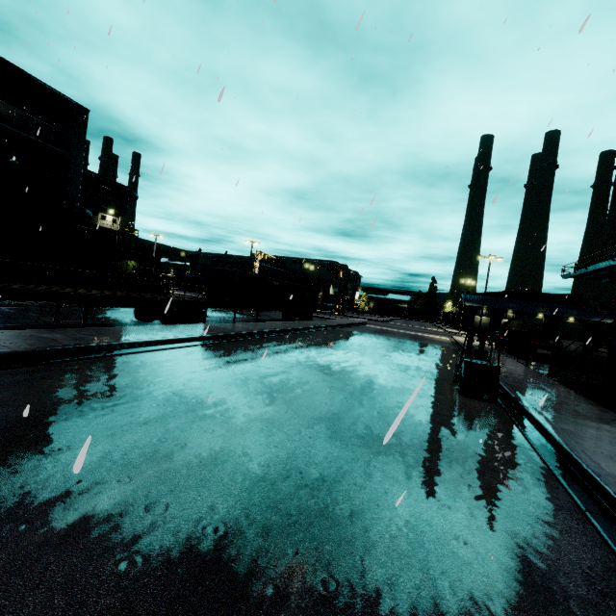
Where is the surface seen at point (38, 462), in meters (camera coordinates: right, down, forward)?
(-3.28, 1.87, 3.74)

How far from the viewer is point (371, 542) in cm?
321

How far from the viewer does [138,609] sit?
2.25 meters

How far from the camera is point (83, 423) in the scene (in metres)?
4.84

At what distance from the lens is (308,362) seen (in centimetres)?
1191

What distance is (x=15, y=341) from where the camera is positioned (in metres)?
8.05

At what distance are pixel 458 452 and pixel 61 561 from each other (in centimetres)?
577

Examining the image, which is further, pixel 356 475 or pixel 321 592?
pixel 356 475

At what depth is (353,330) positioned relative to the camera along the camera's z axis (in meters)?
30.1

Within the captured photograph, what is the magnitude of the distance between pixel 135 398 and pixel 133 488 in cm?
292

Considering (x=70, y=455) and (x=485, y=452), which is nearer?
(x=70, y=455)

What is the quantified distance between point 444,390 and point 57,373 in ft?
35.7

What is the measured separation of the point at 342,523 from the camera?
3.43 meters

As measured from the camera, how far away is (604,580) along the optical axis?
313 centimetres

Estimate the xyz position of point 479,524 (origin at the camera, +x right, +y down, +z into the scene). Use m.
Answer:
(2.09, 2.63, 3.75)

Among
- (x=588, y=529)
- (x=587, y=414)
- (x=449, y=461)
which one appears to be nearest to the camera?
(x=588, y=529)

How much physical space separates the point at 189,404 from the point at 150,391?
1095 mm

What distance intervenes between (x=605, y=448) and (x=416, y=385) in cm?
491

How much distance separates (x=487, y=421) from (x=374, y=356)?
7.97 meters

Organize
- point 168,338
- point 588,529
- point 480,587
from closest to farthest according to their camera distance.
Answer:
point 480,587 → point 588,529 → point 168,338

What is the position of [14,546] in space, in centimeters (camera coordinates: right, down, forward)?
(-248, 202, 261)

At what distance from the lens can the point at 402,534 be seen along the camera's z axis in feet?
11.1

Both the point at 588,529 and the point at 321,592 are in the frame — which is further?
the point at 588,529
